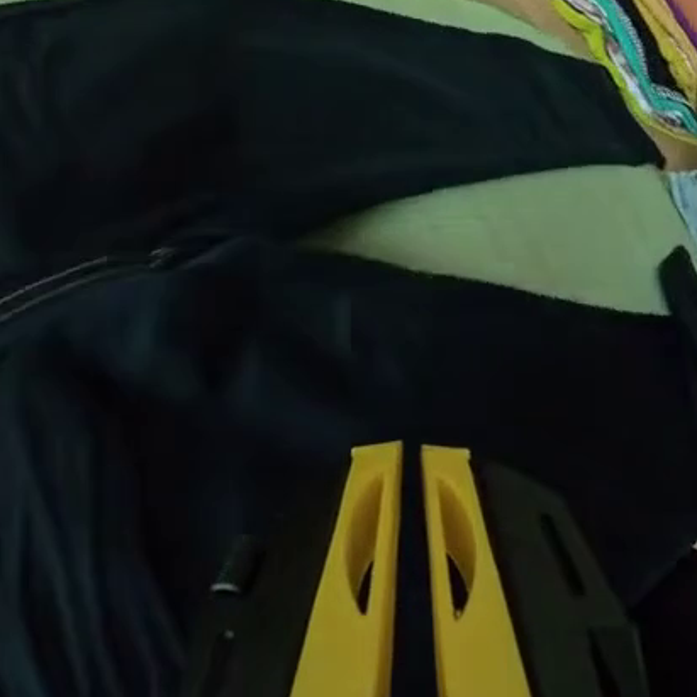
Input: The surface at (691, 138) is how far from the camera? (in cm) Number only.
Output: 82.2
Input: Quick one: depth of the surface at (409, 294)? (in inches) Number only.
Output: 11.9
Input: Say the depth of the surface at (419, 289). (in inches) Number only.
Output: 12.1
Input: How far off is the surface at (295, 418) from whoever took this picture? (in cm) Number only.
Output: 23.2
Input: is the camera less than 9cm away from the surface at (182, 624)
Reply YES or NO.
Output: NO
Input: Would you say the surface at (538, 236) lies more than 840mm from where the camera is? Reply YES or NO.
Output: NO
